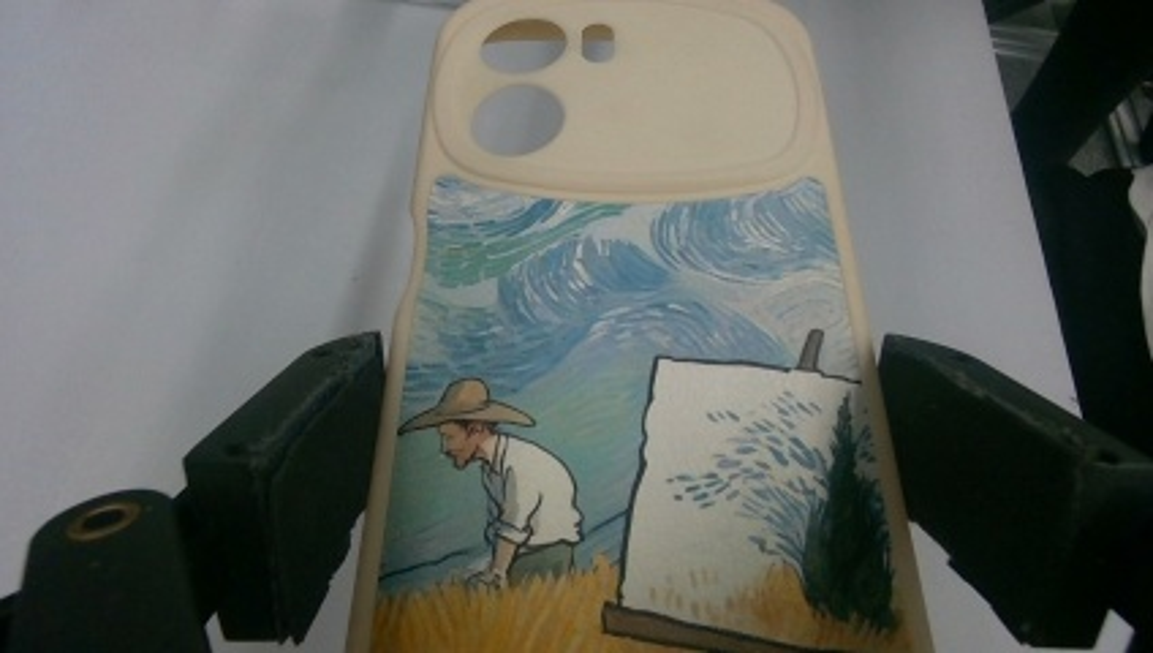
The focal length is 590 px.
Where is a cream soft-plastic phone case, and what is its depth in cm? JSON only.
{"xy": [640, 355], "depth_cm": 8.5}
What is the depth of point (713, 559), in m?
0.074
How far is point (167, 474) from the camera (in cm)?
18.0
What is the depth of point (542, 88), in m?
0.107
